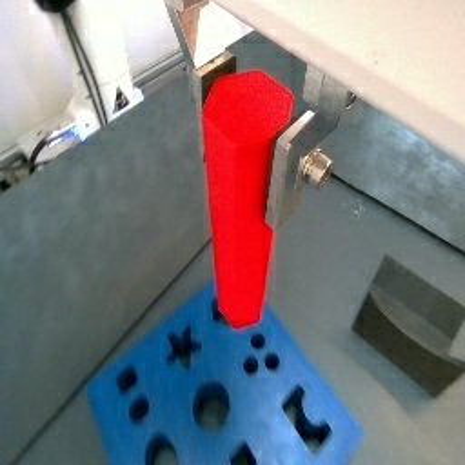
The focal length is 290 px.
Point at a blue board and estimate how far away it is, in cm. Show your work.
Position in the image: (198, 387)
Opposite edges: (97, 375), (318, 375)
Apparent size = 318 - 97 = 221 px
True size ≈ 26.9 cm
Depth = focal length · true size / apparent size = 290 · 26.9 / 221 = 35.3 cm
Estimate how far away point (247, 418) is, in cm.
31.7
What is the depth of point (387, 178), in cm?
54.8
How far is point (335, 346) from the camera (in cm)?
41.2
